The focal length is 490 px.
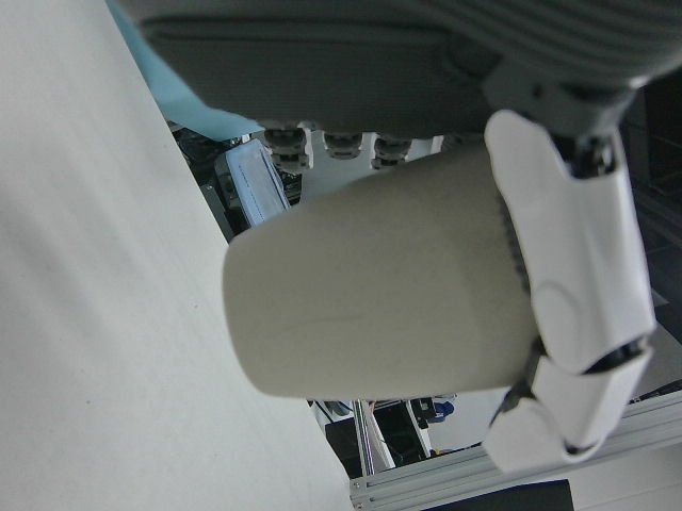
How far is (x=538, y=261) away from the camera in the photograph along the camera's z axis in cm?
8.0

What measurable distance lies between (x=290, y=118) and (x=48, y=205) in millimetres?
248

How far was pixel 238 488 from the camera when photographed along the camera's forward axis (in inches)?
15.36

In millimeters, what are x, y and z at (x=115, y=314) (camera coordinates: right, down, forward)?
(-143, 39, 310)

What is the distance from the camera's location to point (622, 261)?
7.4 centimetres

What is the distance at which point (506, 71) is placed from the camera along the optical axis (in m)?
0.071

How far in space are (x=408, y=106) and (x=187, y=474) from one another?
0.320 metres

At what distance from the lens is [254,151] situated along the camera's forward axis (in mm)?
741

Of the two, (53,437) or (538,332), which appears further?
(53,437)

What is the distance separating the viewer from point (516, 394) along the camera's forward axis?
0.337ft

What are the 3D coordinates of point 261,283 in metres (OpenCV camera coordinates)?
(-0.020, 0.008, 0.124)

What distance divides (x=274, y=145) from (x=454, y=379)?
0.282 ft

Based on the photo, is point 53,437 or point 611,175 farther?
point 53,437

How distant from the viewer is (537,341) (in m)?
0.095

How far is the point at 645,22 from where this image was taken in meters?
0.056

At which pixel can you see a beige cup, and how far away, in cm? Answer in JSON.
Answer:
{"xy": [373, 298], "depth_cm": 10.9}

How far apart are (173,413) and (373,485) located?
0.447 metres

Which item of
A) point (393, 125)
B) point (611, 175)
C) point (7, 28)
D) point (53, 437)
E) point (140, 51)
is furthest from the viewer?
point (140, 51)
